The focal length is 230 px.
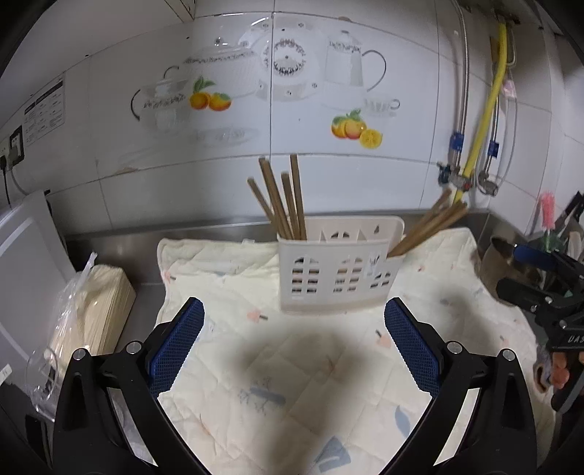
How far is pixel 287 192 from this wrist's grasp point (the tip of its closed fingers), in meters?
0.12

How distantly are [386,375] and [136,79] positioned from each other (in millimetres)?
583

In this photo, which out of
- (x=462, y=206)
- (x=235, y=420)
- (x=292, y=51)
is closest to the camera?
(x=235, y=420)

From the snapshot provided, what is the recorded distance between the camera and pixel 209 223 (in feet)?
1.21

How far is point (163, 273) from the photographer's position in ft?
1.18

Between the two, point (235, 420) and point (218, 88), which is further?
point (218, 88)

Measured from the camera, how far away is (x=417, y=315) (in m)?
0.34

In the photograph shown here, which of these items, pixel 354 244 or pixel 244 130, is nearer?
pixel 354 244

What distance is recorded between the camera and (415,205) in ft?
1.47

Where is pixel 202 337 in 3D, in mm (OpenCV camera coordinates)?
(-137, 151, 292)

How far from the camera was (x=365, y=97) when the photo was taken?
1.032 feet

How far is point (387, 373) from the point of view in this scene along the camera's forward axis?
25.2cm

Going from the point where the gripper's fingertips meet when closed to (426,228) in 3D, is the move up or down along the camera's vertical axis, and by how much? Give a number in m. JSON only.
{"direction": "up", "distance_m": 0.046}

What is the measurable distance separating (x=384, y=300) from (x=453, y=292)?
179 mm

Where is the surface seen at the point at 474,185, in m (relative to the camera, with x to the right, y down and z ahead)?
(0.465, -0.132, 0.431)

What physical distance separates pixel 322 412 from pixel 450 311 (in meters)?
0.30

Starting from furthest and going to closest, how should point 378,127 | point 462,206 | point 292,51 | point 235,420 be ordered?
point 378,127 → point 292,51 → point 462,206 → point 235,420

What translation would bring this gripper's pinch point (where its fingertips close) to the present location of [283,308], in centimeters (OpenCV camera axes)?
(-1.8, 8.3, 22.1)

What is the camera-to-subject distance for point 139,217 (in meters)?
0.35

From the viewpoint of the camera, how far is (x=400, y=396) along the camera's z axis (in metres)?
0.22

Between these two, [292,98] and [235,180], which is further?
[235,180]

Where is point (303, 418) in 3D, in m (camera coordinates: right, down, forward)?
(0.012, 0.218, 0.204)

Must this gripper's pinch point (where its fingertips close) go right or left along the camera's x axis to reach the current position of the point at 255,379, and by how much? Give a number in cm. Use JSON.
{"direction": "left", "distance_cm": 5.1}

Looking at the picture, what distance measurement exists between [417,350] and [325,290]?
0.26 meters

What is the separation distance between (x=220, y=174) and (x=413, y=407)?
0.45m

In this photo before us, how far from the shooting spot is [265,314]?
34.3 centimetres

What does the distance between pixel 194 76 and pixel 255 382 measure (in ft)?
1.45
